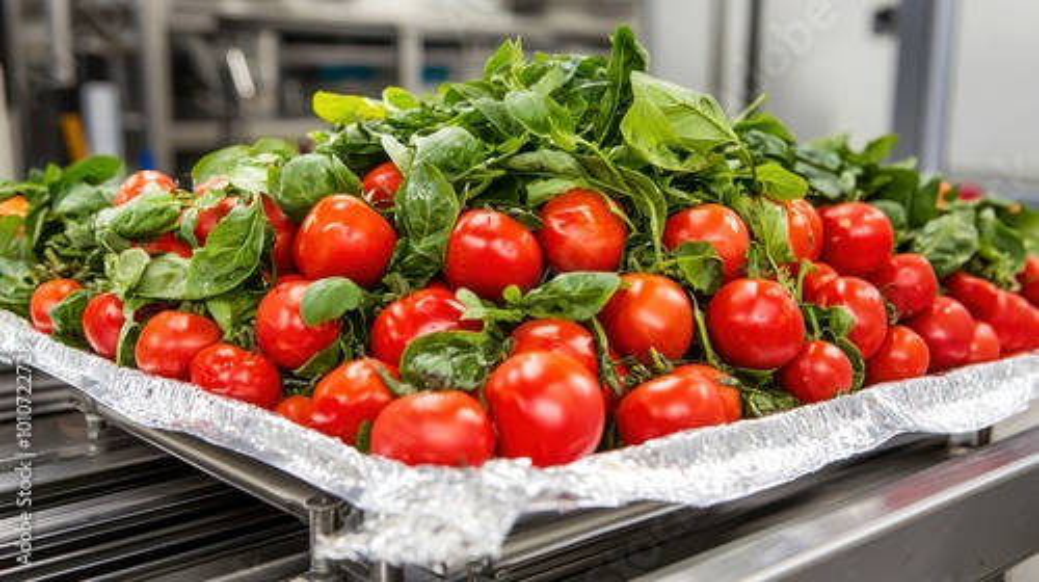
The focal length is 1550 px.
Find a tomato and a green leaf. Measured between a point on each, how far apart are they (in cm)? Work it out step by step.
Tomato: at (435, 431), depth: about 65.2 cm
Green leaf: at (449, 360), depth: about 69.2 cm
Difference across the image: about 2.8 cm
Depth difference = 69.2 - 65.2 = 4.0 cm
Straight-line distance = sqrt(difference across the image^2 + depth difference^2) = sqrt(2.8^2 + 4.0^2) = 4.9 cm
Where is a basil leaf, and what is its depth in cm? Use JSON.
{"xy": [229, 252], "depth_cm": 78.3}
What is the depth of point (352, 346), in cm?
76.5
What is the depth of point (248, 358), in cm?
77.2
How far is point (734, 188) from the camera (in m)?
0.83
